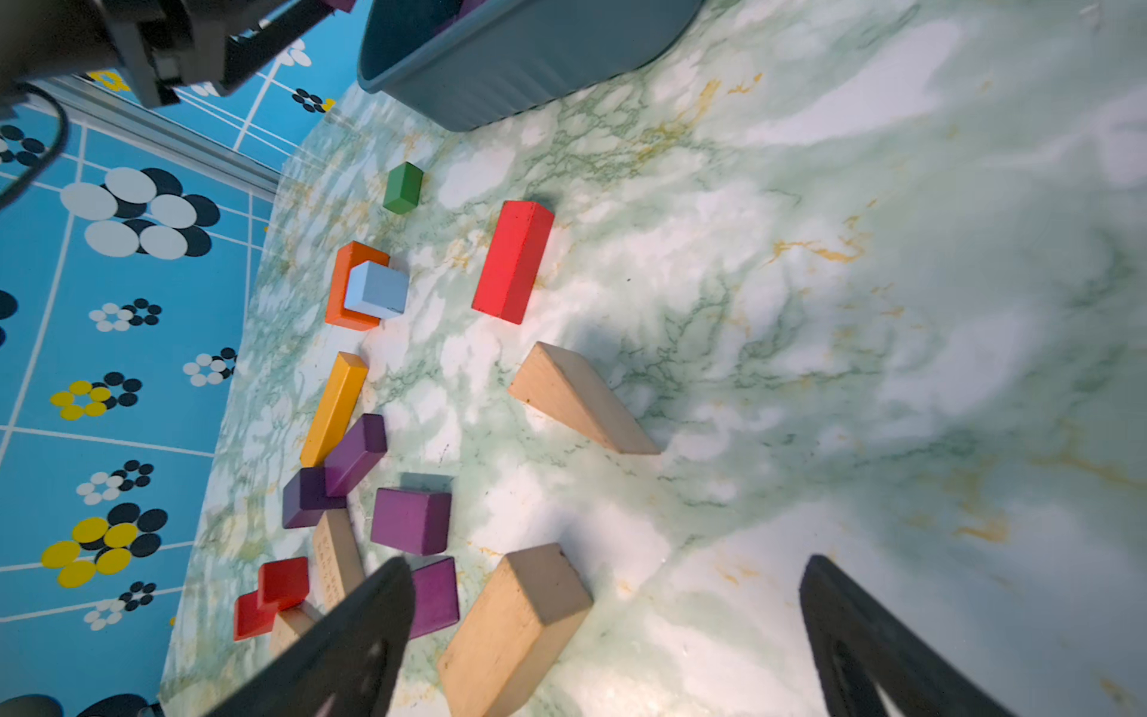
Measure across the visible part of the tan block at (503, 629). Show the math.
Real size ≈ 3.6 cm
Endpoints: (472, 608), (553, 663)
Apparent size = √((553 - 472)² + (663 - 608)²) = 98 px
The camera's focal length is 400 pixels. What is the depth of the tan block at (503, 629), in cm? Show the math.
Depth = focal length · real size / apparent size = 400 · 3.6 / 98 = 14.7 cm
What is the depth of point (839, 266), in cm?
13.1
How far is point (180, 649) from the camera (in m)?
0.462
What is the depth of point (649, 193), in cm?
18.3
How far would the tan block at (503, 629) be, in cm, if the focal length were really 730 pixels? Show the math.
Depth = focal length · real size / apparent size = 730 · 3.6 / 98 = 26.8 cm
